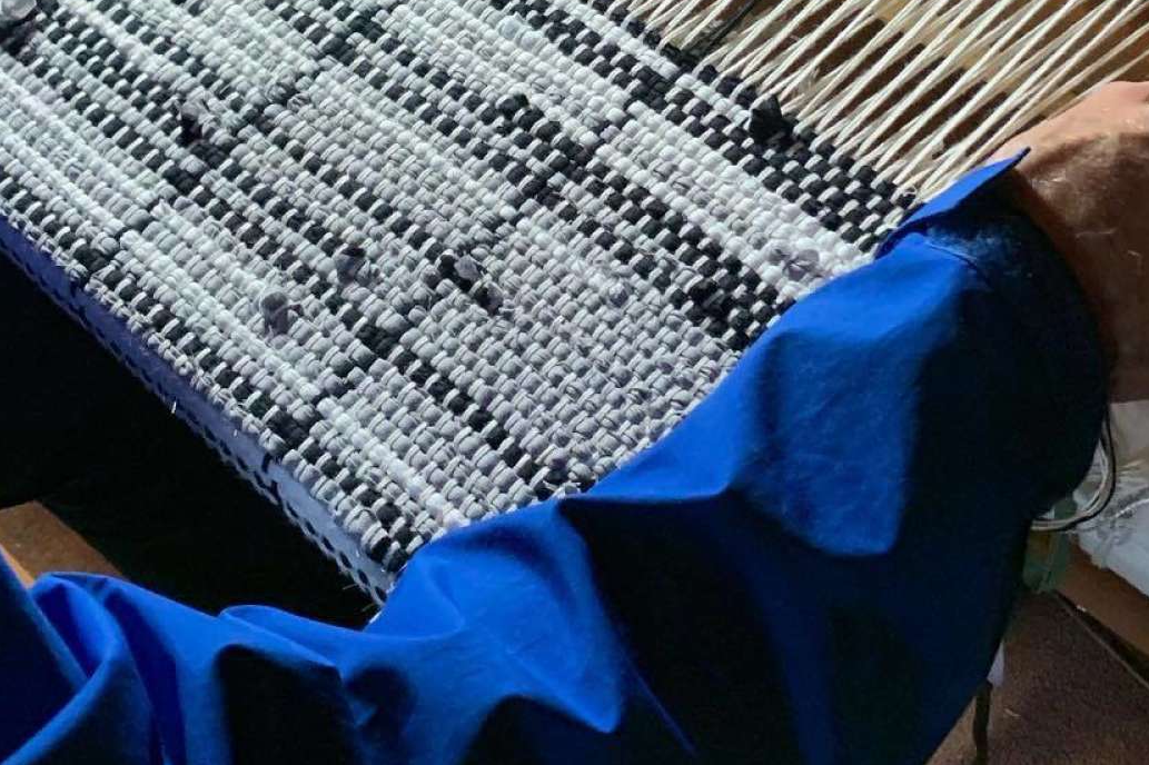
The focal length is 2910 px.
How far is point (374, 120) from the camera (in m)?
1.212
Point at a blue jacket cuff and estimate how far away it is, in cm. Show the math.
Location: (1019, 278)
Opposite edges: (951, 188), (1105, 406)
Apparent span = sqrt((1105 - 951)^2 + (406 - 188)^2) = 267 px
Actual span ≈ 9.9 cm
Depth = focal length * actual span / apparent span = 2910 * 9.9 / 267 = 107.9 cm
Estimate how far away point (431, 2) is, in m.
1.252
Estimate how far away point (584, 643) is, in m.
0.998
